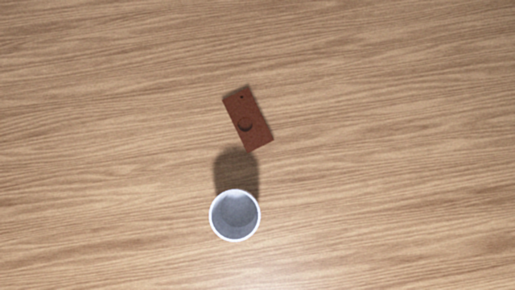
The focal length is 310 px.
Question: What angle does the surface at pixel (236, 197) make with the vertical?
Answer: ~90 degrees

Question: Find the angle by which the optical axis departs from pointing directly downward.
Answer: ~4 degrees

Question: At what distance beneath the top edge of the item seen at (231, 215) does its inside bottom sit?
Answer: ~3 inches

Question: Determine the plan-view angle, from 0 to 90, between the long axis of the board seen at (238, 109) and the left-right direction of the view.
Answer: ~64 degrees

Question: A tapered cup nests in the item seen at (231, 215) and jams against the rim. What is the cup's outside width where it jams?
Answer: ~3 inches

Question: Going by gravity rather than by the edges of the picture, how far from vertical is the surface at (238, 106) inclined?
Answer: ~90 degrees

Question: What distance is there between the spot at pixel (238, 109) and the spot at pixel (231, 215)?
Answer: ~7 inches

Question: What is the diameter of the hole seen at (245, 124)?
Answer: ~1 inch

